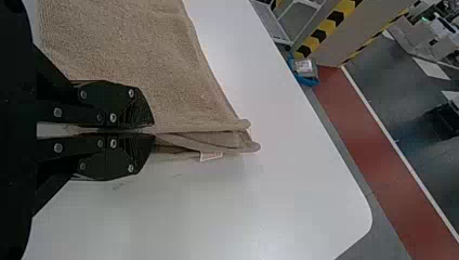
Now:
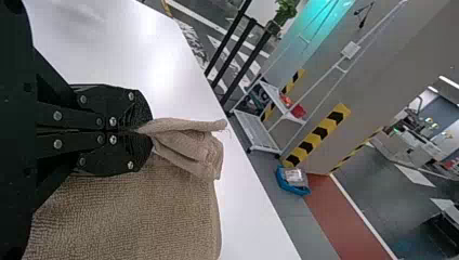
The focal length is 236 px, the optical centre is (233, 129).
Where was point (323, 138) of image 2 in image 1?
[338, 24]
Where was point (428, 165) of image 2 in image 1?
[449, 58]
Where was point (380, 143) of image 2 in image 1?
[401, 34]
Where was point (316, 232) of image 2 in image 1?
[322, 118]
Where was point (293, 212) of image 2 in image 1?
hidden
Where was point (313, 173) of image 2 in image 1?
[323, 65]
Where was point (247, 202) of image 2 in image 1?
[256, 47]
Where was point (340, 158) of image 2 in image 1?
[354, 49]
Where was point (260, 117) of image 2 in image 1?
[270, 5]
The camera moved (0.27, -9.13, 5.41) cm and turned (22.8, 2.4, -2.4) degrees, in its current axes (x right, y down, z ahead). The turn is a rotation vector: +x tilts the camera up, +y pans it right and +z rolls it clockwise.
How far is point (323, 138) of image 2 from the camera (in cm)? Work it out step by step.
Match in image 1: (338, 24)
Lens distortion: small
Without the rotation = (338, 24) rotated by (-22.8, -2.4, 2.4) degrees = (320, 129)
Parallax in y = 129 - 138 = -9 px, too small to triangulate
Depth: about 210.2 cm
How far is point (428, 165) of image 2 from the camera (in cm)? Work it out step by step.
Match in image 1: (449, 58)
Lens distortion: small
Without the rotation = (449, 58) rotated by (-22.8, -2.4, 2.4) degrees = (426, 163)
Parallax in x = 426 - 428 = -2 px, too small to triangulate
Depth: about 804.6 cm
